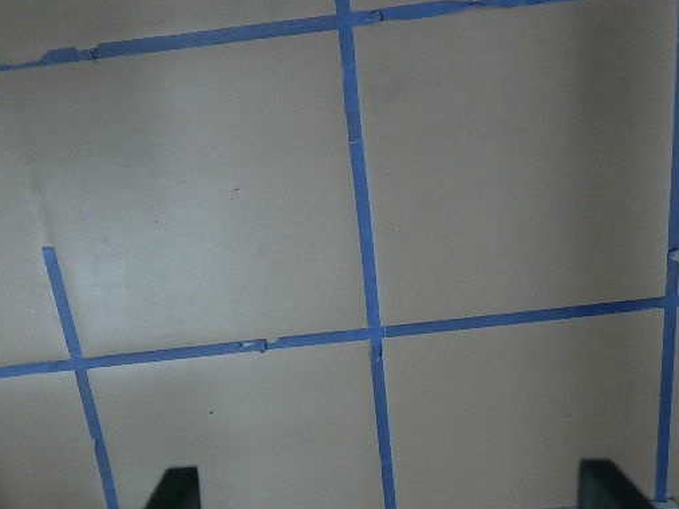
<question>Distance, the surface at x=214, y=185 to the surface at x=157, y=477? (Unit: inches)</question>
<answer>10.5 inches.</answer>
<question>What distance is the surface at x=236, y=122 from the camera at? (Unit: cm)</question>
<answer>45.5 centimetres.</answer>
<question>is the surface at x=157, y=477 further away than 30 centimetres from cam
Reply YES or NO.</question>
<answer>YES.</answer>
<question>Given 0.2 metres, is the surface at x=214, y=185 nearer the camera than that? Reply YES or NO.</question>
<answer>NO.</answer>
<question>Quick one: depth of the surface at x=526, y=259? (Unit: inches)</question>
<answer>19.1 inches.</answer>
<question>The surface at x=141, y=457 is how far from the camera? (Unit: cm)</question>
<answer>54.0 centimetres.</answer>
